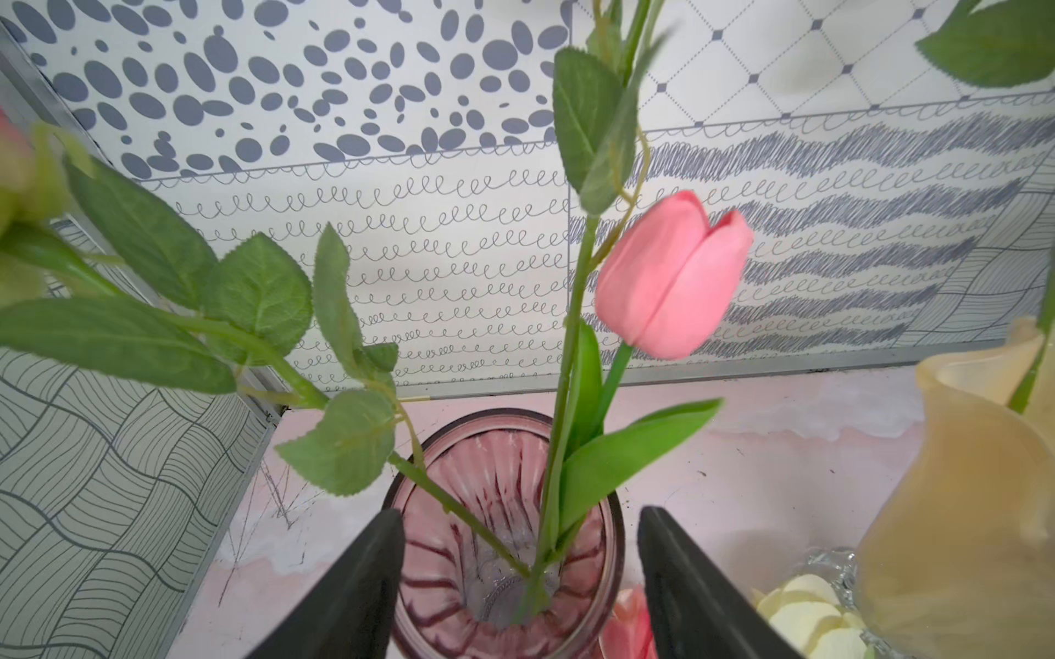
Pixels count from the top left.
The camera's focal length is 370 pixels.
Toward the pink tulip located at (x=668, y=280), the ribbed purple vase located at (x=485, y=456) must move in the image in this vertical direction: up.
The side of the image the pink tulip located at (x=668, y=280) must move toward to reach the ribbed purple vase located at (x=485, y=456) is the left.
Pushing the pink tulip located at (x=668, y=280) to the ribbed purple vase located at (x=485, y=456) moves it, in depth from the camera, farther
